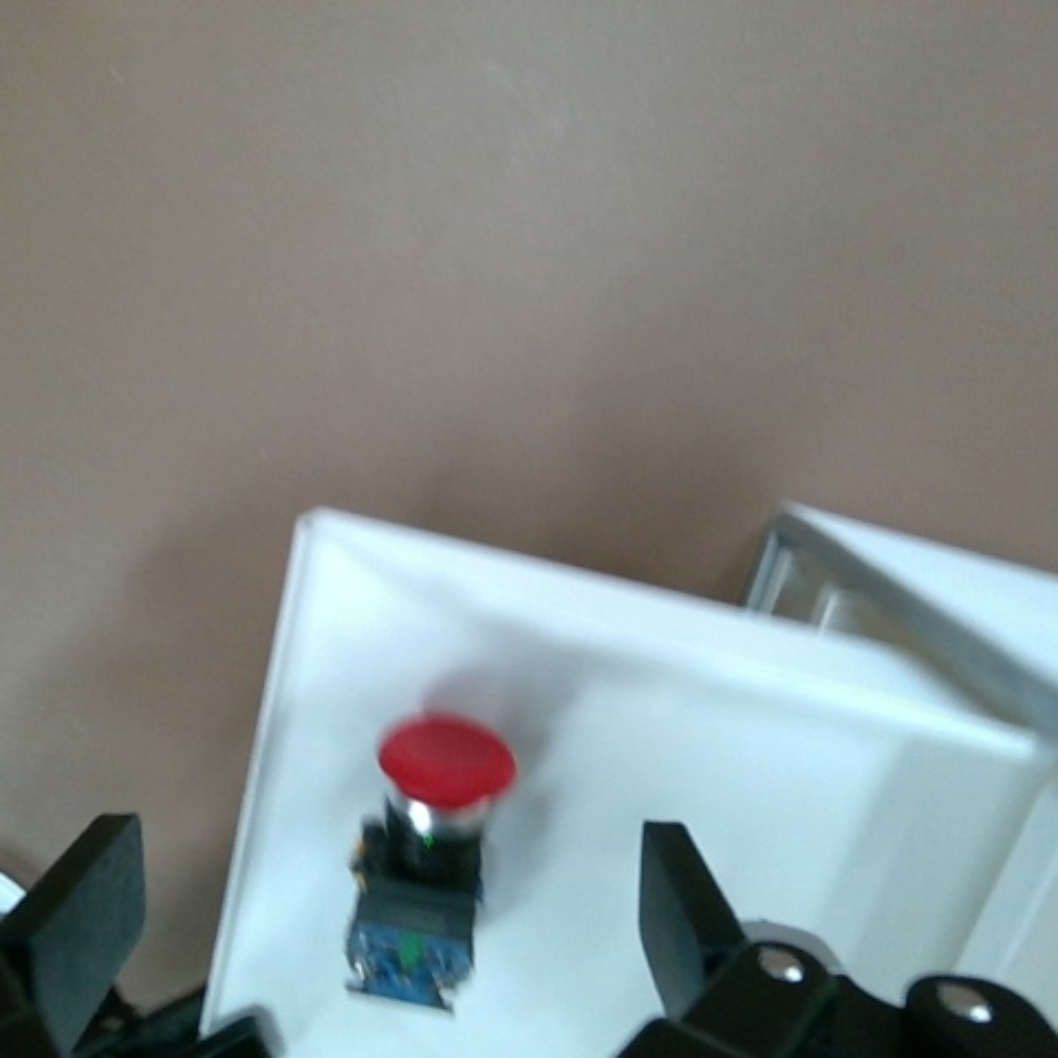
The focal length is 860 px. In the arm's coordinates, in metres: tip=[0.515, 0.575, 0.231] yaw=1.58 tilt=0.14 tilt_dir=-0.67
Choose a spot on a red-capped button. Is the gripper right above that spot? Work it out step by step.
Red-capped button: at (446, 761)
Where the gripper would land: (441, 672)
Gap right in the picture ≈ 0.003 m
Gap up in the picture ≈ -0.020 m
Picture right, in the arm's axes = (cos(yaw), sin(yaw)) = (cos(1.58), sin(1.58)) = (-0.009, 1.000)
Picture up, in the arm's axes = (-sin(yaw), cos(yaw)) = (-1.000, -0.009)
Move = gap right · picture right + gap up · picture up = 0.003 · (-0.009, 1.000) + (-0.020) · (-1.000, -0.009) = (0.020, 0.003) m
Target = tip + move = (0.515, 0.575) + (0.020, 0.003) = (0.535, 0.578) m
Length of the move = √(0.020² + 0.003²) = 0.02022 m
Lined up (within 0.02 m)? 0.02022 ≥ 0.02, so no
